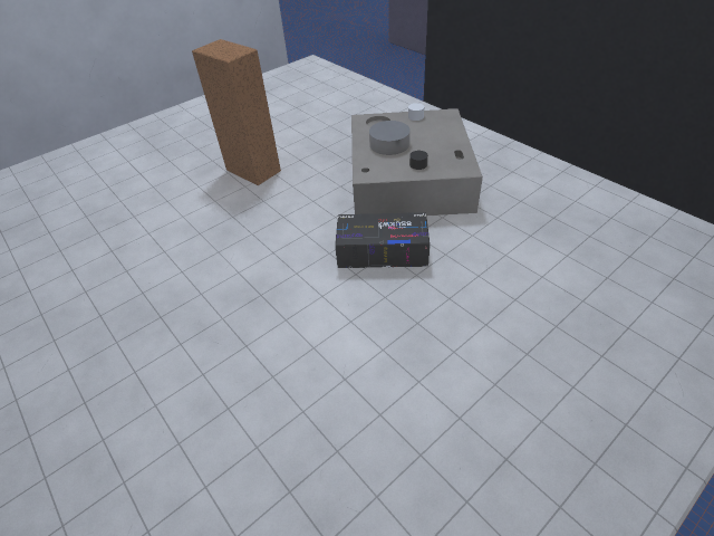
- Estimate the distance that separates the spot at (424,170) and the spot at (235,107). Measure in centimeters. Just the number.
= 18.5
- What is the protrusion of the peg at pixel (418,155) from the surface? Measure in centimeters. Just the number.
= 1.0
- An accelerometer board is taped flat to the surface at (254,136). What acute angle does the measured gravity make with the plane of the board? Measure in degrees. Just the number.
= 0
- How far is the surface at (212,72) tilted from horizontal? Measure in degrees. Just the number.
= 90
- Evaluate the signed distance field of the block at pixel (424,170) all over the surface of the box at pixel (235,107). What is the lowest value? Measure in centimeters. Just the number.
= 8.0
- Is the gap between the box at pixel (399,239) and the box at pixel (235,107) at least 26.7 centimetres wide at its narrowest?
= No.
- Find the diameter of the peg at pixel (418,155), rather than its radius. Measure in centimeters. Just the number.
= 1.7
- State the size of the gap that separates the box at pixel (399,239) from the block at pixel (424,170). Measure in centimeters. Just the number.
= 2.5
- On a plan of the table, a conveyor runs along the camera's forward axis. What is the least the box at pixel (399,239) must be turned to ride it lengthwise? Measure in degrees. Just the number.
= 85
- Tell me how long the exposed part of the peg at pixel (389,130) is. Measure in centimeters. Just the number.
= 1.5
